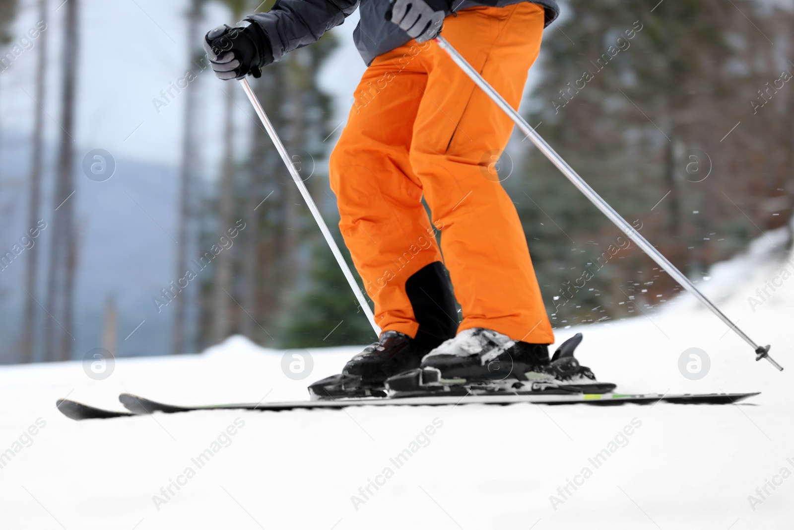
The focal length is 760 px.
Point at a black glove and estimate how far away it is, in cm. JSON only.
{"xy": [237, 51], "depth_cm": 199.7}
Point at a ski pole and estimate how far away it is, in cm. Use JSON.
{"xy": [599, 199], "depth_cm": 167.6}
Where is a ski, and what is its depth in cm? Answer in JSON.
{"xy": [395, 401], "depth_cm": 155.6}
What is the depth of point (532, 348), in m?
1.62
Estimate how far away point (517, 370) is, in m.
1.60
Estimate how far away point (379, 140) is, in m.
1.88
